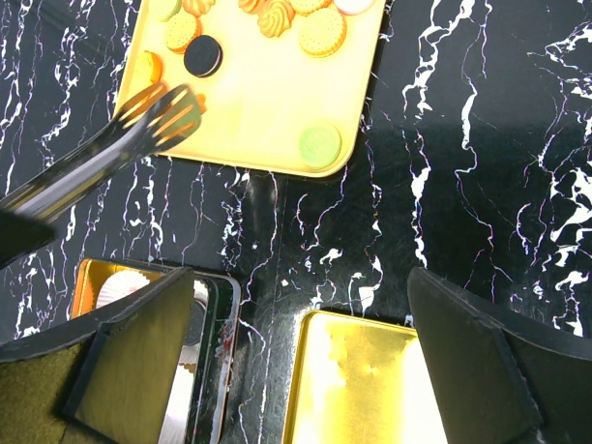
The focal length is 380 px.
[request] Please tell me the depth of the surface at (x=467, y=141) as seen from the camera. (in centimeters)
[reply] ~31.9 cm
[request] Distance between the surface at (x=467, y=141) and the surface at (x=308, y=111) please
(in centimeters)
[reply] ~15.3 cm
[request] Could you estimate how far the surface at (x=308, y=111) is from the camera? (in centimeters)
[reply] ~37.9 cm
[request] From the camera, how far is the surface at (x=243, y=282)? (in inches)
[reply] ~15.2 in
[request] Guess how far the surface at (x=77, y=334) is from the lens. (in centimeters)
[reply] ~8.3 cm
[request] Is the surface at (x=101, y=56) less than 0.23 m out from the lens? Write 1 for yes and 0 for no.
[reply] 0
